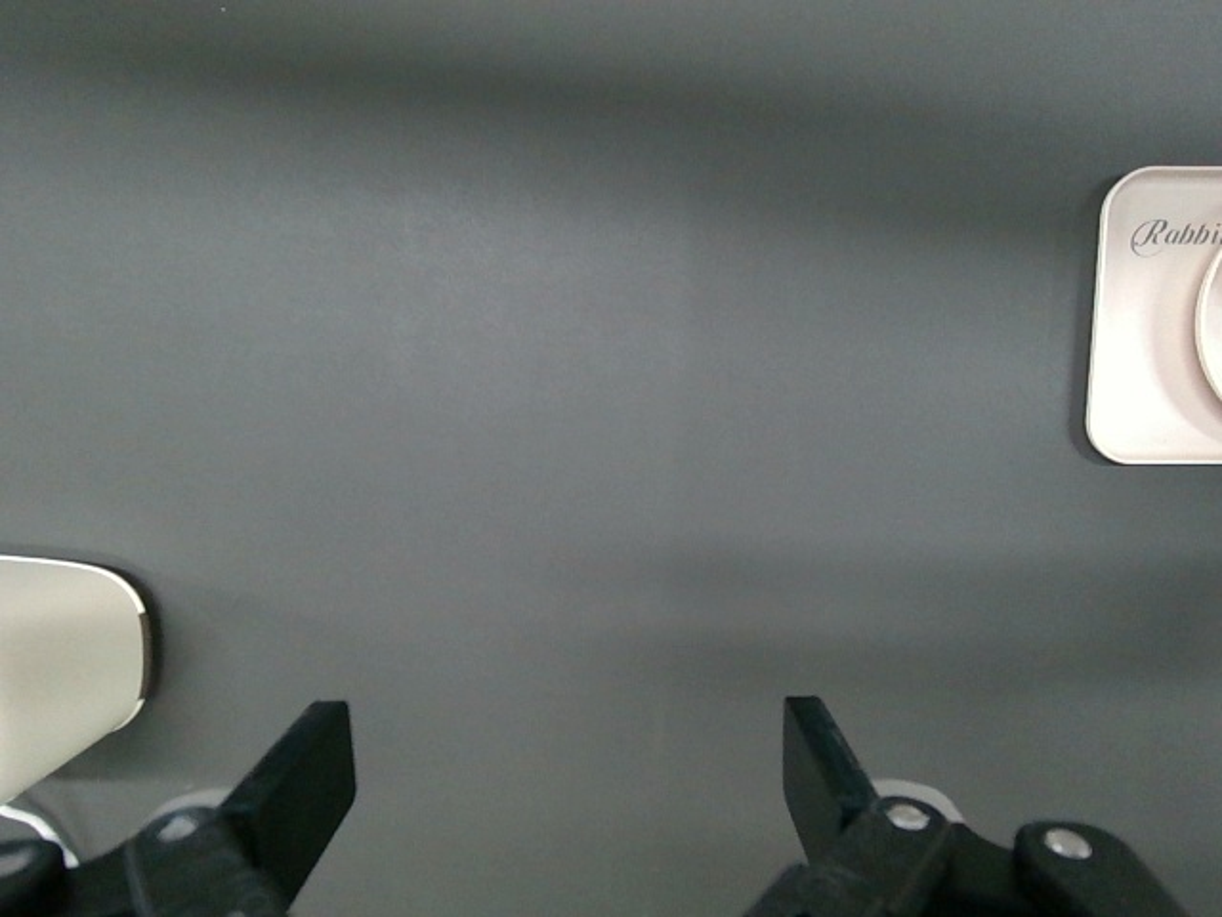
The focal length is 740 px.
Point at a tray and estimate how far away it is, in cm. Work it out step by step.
Pixel: (1146, 381)
Edge pixels: (1153, 167), (1153, 465)
Apparent size = 465 - 167 = 298 px
Real size ~ 22.5 cm
Depth = focal length * real size / apparent size = 740 * 22.5 / 298 = 55.9 cm
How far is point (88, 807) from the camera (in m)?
0.600
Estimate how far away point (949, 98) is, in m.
0.545
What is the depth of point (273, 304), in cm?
55.7
